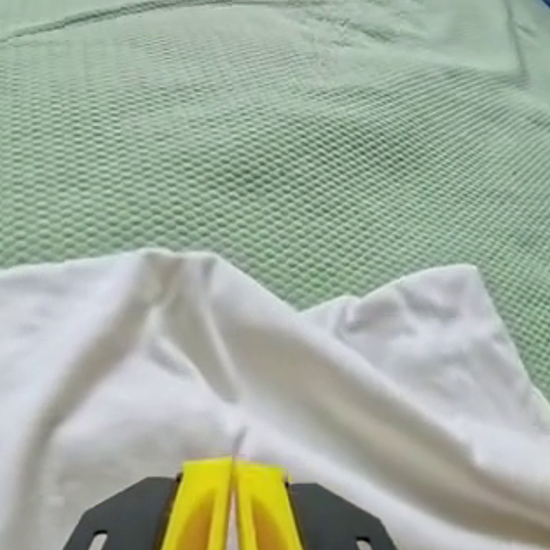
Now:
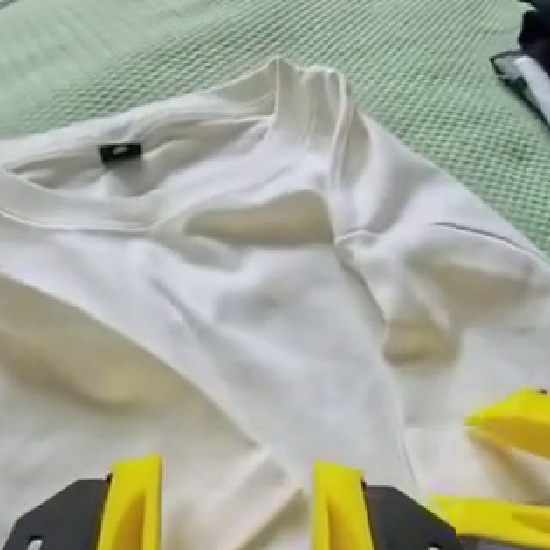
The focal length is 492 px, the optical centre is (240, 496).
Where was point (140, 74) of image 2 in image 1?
[281, 157]
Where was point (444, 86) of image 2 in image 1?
[530, 256]
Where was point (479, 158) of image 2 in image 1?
[539, 340]
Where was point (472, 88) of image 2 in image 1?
out of view
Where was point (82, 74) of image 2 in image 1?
[227, 133]
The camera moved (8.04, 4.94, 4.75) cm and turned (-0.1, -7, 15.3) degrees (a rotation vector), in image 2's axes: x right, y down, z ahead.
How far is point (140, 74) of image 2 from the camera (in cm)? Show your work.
Same point in image 1: (281, 157)
Lens distortion: too large to triangulate
Estimated depth ≈ 30.2 cm
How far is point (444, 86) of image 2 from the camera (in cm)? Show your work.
Same point in image 1: (530, 256)
Lens distortion: too large to triangulate
Estimated depth ≈ 32.4 cm
